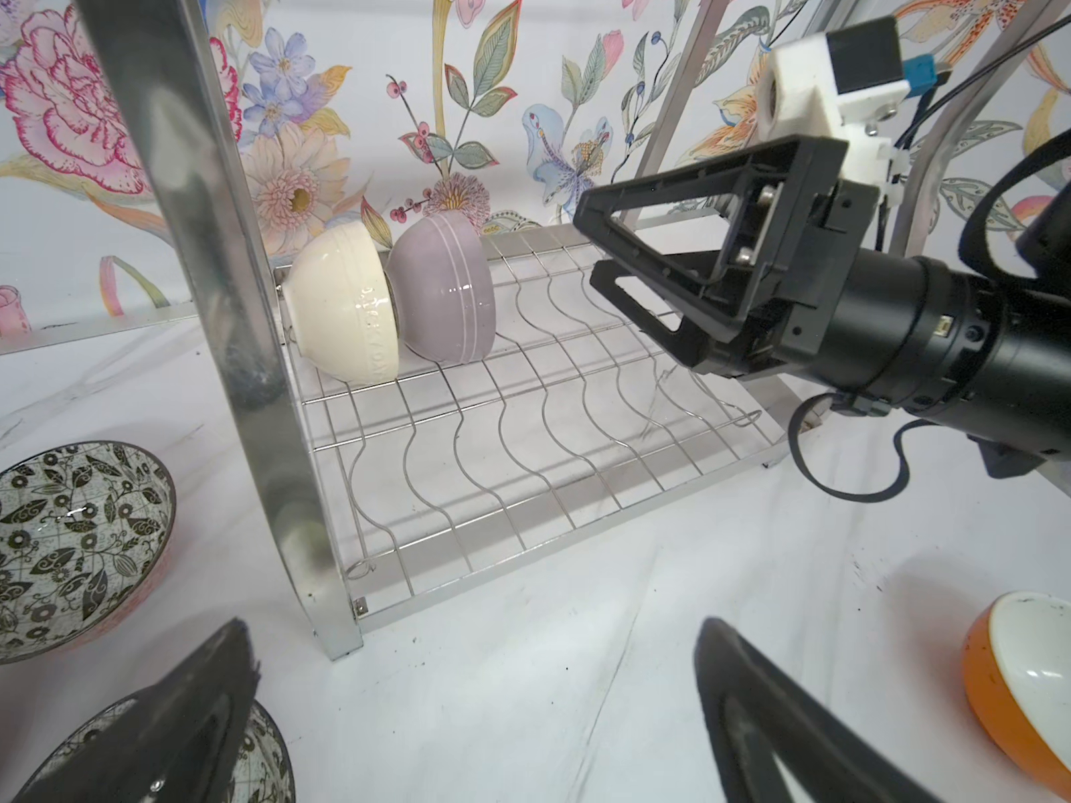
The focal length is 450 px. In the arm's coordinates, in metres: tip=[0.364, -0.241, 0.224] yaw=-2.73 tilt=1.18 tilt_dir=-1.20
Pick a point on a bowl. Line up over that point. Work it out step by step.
Bowl: pixel (42, 561)
Going straight down, the gripper lands at: (427, 751)
Gap right in the image ≈ -0.243 m
Gap up in the image ≈ 0.086 m
Image right, in the arm's axes = (cos(yaw), sin(yaw)) = (cos(-2.73), sin(-2.73)) = (-0.916, -0.400)
Image up, in the arm's axes = (-sin(yaw), cos(yaw)) = (0.400, -0.916)
Move = gap right × image right + gap up × image up = -0.243 × (-0.916, -0.400) + 0.086 × (0.400, -0.916) = (0.257, 0.018) m
New position = tip + move = (0.364, -0.241) + (0.257, 0.018) = (0.621, -0.223) m
Length of the move = √(0.257² + 0.018²) = 0.258 m
Lined up before moving (within 0.02 m)? 0.258 ≥ 0.02, so no
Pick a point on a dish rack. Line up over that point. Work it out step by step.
Dish rack: pixel (475, 464)
Going straight down, the gripper lands at: (427, 751)
Gap right in the image ≈ 0.027 m
Gap up in the image ≈ 0.178 m
Image right, in the arm's axes = (cos(yaw), sin(yaw)) = (cos(-2.73), sin(-2.73)) = (-0.916, -0.400)
Image up, in the arm's axes = (-sin(yaw), cos(yaw)) = (0.400, -0.916)
Move = gap right × image right + gap up × image up = 0.027 × (-0.916, -0.400) + 0.178 × (0.400, -0.916) = (0.046, -0.174) m
New position = tip + move = (0.364, -0.241) + (0.046, -0.174) = (0.410, -0.415) m
Length of the move = √(0.046² + (-0.174)²) = 0.180 m
Lined up before moving (within 0.02 m)? 0.180 ≥ 0.02, so no
